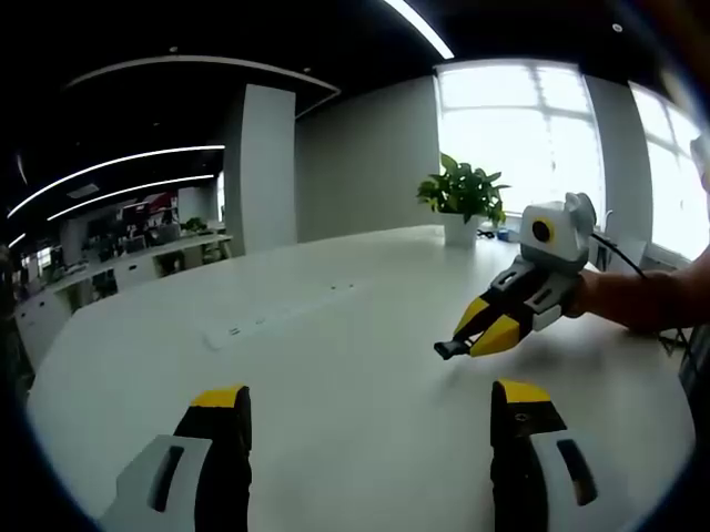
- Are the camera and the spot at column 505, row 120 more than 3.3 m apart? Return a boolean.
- False
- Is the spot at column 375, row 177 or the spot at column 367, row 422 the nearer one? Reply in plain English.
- The spot at column 367, row 422 is nearer.
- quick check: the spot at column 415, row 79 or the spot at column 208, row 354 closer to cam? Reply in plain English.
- I'd say the spot at column 208, row 354.
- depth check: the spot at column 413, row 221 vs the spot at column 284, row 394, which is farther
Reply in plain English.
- The spot at column 413, row 221, it's more distant.
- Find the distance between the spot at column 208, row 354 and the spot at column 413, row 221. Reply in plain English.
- 2.48 m or so.
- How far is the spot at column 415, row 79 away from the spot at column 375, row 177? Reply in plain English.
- About 1.37 m, straight-line.
